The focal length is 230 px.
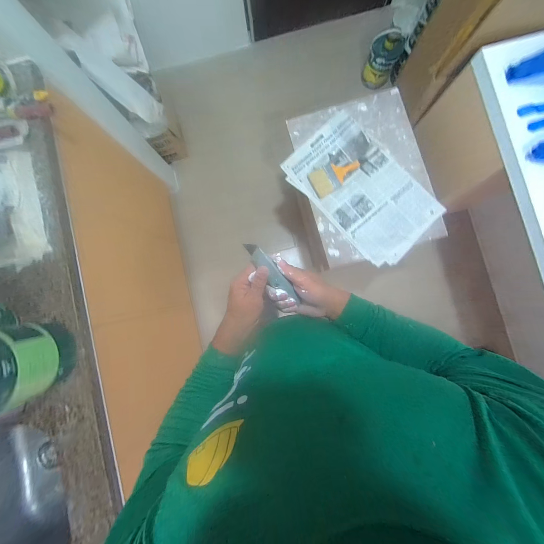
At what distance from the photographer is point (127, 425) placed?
3.297ft

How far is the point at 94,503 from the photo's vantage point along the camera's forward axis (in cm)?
53.2

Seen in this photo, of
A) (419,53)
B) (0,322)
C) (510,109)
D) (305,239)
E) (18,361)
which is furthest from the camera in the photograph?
(305,239)

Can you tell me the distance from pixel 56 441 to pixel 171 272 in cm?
84.2

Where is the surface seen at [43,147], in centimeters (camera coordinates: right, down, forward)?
(-59.3, -32.3, 60.9)

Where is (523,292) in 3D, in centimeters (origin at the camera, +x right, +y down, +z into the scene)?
(82.9, 6.7, 77.2)

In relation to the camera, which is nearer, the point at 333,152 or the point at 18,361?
the point at 18,361

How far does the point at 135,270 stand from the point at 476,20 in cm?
147.3

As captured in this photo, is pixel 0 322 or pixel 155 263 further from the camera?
pixel 155 263

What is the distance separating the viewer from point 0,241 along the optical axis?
558 millimetres

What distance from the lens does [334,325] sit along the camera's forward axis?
42.9 centimetres

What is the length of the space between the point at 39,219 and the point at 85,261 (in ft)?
1.162

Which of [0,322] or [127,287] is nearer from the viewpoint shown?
[0,322]

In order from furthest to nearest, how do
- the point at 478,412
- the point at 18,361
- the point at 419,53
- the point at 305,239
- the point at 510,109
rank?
1. the point at 305,239
2. the point at 419,53
3. the point at 510,109
4. the point at 18,361
5. the point at 478,412

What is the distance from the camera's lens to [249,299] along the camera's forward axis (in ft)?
1.296

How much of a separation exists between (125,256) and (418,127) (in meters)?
1.420

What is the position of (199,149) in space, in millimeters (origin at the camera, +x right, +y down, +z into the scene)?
(-451, -762, 1454)

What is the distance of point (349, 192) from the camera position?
860 mm

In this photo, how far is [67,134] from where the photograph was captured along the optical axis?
0.783 metres

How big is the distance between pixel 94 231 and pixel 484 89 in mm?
1399

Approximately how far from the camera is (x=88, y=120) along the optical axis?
2.711ft

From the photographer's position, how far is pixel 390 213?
2.793 feet

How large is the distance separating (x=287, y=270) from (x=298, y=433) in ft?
0.738
